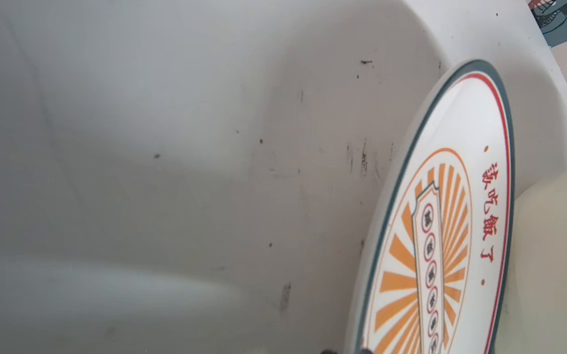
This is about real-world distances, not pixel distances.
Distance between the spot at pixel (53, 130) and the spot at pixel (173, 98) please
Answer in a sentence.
That's roughly 25 mm.

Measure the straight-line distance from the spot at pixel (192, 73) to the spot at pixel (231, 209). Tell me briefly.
Estimated: 36 mm.

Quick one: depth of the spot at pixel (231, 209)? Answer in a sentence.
The depth is 101 mm.

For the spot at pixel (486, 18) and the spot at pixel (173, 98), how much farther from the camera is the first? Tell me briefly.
By about 143 mm.

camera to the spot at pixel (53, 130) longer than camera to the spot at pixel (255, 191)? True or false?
false

